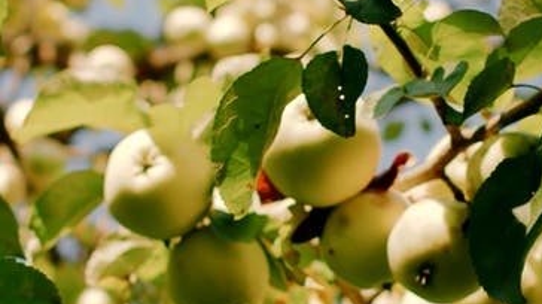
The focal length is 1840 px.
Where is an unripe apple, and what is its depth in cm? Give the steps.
Location: (320, 157)
Edge pixels: (265, 154), (378, 160)
Span in pixels = √((378 − 265)² + (160 − 154)²) = 113 px
Physical span ≈ 6.5 cm
Depth = focal length × physical span / span in pixels = 1840 × 6.5 / 113 = 105.8 cm
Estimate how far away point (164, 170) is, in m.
1.092
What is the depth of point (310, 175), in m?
1.057
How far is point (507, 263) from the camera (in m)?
0.914
